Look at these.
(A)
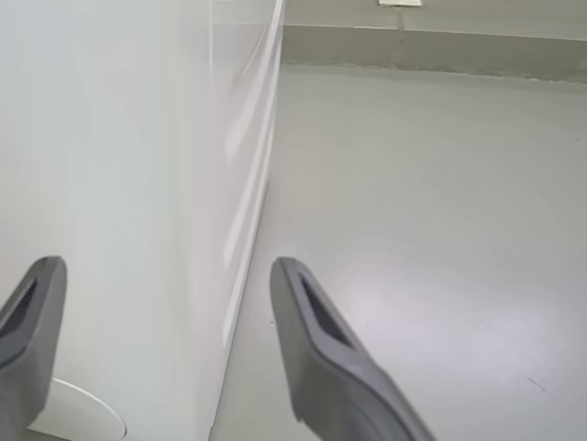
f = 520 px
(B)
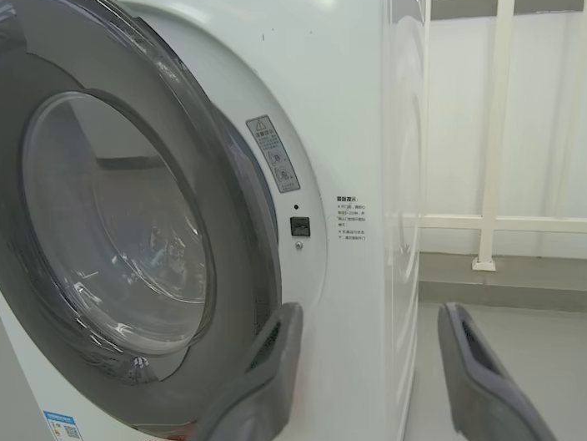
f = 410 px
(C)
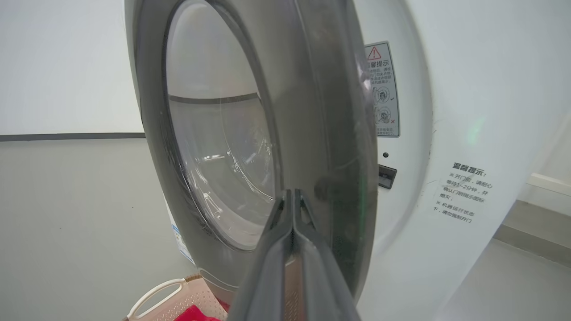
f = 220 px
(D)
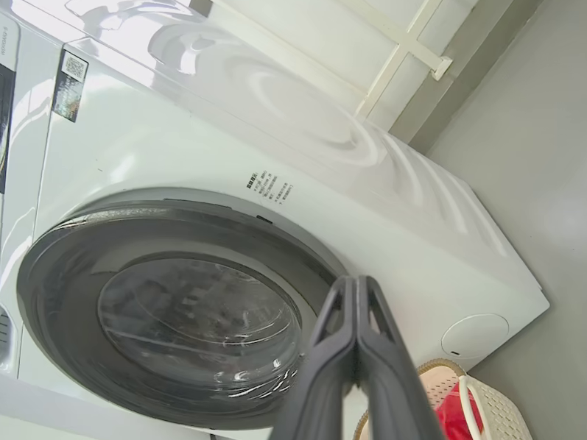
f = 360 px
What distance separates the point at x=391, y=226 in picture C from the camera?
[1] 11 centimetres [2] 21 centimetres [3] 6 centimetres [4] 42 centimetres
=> 2
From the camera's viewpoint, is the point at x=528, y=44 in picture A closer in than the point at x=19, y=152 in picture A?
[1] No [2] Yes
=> 1
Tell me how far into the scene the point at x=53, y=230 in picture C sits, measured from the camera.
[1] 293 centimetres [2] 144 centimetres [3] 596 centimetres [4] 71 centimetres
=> 4
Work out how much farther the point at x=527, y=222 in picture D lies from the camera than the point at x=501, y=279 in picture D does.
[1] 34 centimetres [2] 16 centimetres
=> 2
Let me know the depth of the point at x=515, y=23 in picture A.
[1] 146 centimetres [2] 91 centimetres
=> 2
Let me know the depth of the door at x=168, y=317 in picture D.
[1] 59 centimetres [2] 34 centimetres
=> 1
